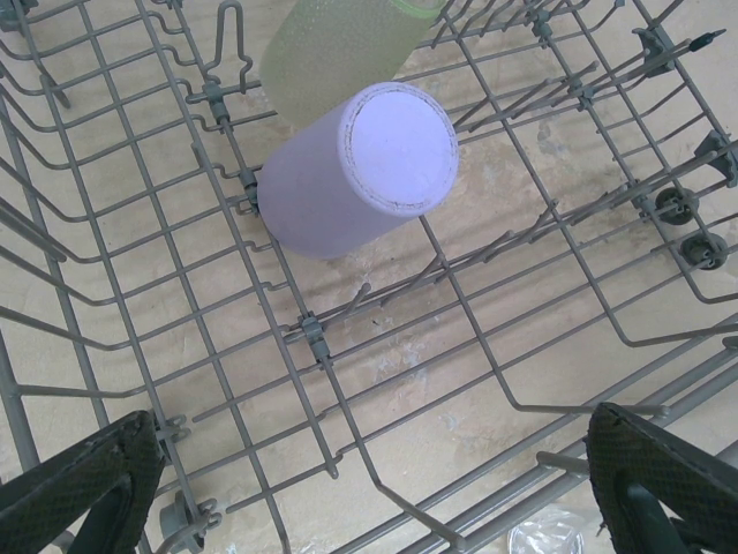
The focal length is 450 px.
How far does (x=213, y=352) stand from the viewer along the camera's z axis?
271 millimetres

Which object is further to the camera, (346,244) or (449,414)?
(449,414)

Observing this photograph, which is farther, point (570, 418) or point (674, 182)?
point (674, 182)

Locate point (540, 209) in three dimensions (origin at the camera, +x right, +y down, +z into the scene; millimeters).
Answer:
(157, -58, 401)

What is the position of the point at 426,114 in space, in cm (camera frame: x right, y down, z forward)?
(2.8, -7.2, 20.2)

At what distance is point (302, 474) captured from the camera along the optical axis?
26.8 cm

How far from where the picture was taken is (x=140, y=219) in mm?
323

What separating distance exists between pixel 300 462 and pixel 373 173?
208 millimetres

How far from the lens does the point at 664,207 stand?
406 millimetres

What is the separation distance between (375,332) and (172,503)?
17.0 centimetres

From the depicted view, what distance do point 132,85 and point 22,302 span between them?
18.2 cm

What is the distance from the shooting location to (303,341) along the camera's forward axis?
12.77 inches

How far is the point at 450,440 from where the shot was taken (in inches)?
12.88

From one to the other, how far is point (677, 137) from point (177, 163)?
19.16 inches

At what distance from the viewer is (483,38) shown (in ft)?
1.445

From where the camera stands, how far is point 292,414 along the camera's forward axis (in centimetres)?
31.0

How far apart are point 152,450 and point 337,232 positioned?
16.1cm

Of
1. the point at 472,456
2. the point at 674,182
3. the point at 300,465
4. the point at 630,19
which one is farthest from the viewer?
the point at 630,19

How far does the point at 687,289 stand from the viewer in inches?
16.06

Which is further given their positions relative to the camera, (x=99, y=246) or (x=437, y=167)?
(x=99, y=246)

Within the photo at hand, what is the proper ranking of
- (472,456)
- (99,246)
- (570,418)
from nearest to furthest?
(570,418) → (99,246) → (472,456)

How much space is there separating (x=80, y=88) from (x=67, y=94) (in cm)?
1.0

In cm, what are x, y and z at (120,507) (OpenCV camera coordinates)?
(-4.7, 4.4, 8.5)
